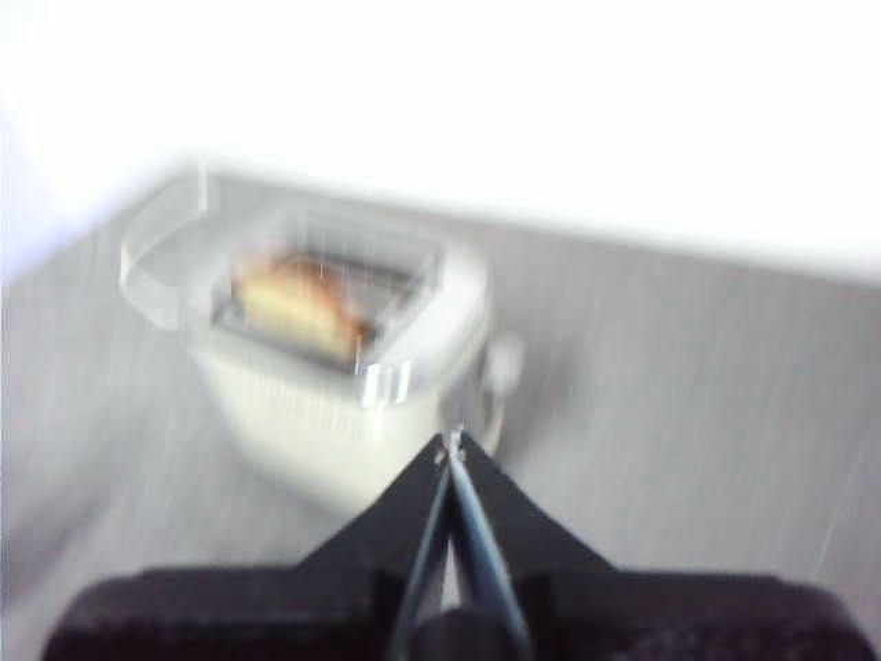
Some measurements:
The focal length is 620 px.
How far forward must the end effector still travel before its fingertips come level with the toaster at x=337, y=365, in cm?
Roughly 29.4 cm ahead of the tips.
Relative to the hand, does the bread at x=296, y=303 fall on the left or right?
Confirmed: left.
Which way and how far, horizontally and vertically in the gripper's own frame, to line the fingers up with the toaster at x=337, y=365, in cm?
Go 8.0 cm to the left and 11.1 cm down.
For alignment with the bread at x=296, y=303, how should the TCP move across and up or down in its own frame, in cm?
To center the bread at x=296, y=303 on the tool axis, the gripper moves 11.5 cm to the left and 7.7 cm down.
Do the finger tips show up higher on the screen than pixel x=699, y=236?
No.
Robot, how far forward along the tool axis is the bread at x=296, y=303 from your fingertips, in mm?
Close to 330 mm.
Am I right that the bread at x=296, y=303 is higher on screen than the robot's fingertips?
Yes.
